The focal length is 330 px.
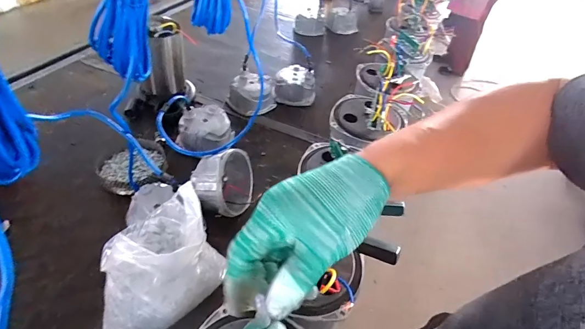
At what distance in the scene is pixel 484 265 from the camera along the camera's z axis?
1457mm

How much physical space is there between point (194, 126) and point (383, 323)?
3.668ft

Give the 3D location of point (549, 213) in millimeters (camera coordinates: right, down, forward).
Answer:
(998, 191, 1288)

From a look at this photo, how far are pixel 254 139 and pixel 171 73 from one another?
0.935ft

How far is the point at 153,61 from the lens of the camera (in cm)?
84.3

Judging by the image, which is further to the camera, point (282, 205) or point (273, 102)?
point (273, 102)

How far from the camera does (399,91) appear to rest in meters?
0.694

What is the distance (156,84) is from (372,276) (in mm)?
1160

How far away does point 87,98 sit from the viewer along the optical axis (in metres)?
0.977

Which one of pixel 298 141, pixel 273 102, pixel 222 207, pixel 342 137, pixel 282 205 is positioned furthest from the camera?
pixel 273 102

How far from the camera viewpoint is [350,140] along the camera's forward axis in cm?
55.5

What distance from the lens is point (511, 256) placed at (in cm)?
140.2

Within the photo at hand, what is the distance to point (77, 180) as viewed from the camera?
76.2cm

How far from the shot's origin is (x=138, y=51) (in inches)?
19.06

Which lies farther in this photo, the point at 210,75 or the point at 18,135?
the point at 210,75

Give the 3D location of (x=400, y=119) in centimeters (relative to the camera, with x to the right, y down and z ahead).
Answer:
(20.1, -8.3, 61.6)

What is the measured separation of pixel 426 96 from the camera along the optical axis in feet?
8.364

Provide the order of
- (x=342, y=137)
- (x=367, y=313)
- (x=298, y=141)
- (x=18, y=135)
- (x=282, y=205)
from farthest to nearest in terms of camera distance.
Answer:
(x=367, y=313) > (x=298, y=141) > (x=342, y=137) > (x=18, y=135) > (x=282, y=205)

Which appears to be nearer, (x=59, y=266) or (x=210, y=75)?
(x=59, y=266)

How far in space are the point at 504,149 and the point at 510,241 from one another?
1324 mm

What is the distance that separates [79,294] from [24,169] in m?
0.360

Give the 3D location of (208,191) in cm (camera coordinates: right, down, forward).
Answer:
(-15.6, 5.0, 62.0)

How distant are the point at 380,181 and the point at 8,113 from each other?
0.373 meters
